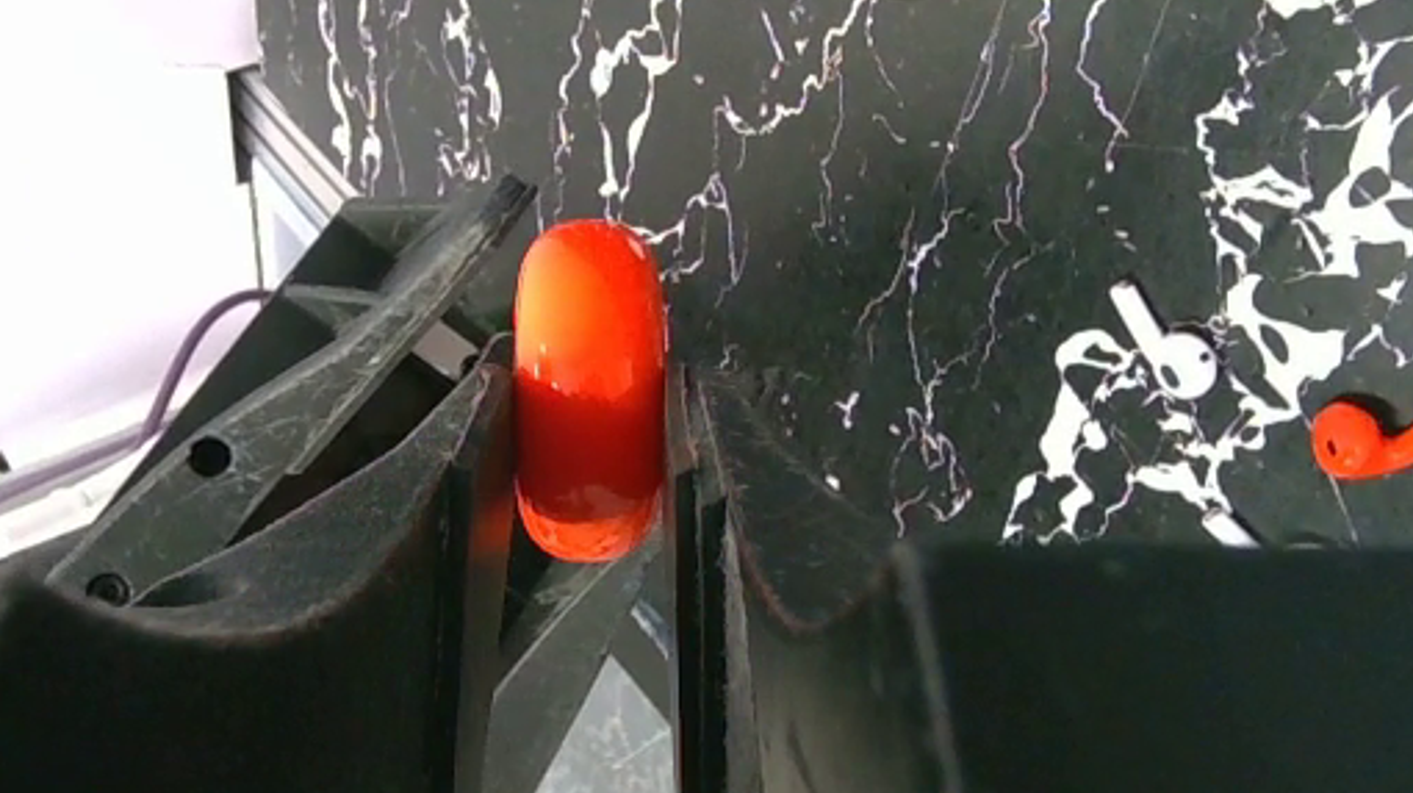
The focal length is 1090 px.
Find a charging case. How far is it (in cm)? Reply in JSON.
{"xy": [594, 353], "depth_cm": 14.2}
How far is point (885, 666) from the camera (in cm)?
4.5
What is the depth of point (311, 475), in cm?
21.6
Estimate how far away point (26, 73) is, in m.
0.667
